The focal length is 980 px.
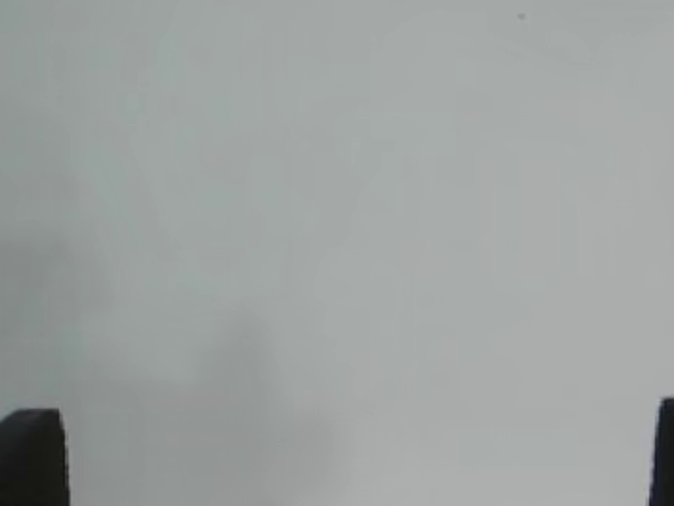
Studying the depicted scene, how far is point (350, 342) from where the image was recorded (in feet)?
1.191

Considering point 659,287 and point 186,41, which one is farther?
point 186,41

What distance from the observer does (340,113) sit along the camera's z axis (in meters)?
0.439

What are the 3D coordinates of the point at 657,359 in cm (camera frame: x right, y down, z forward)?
(11.3, 3.8, 34.7)

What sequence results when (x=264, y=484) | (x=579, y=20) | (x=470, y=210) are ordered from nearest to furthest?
(x=264, y=484) < (x=470, y=210) < (x=579, y=20)

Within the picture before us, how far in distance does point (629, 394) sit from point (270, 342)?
0.424 feet

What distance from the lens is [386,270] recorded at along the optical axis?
0.383 metres

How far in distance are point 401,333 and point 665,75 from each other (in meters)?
0.178

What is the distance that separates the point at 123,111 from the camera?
453mm

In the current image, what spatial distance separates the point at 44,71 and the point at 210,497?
0.804ft

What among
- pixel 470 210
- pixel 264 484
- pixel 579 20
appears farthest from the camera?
pixel 579 20

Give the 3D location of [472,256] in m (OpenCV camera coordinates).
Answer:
(0.053, 0.001, 0.383)

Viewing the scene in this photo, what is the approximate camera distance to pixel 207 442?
0.343m

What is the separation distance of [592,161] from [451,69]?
0.271ft

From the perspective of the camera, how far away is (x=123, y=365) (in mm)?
366

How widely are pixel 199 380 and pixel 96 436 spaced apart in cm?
4.0

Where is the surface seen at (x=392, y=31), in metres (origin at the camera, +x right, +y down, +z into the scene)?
(0.027, -0.107, 0.471)

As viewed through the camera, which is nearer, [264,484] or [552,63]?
[264,484]

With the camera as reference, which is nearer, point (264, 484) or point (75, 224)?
point (264, 484)

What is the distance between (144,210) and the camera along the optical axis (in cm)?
41.3

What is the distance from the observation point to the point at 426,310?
0.369 meters

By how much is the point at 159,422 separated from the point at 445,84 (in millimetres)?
201

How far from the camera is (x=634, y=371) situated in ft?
1.134
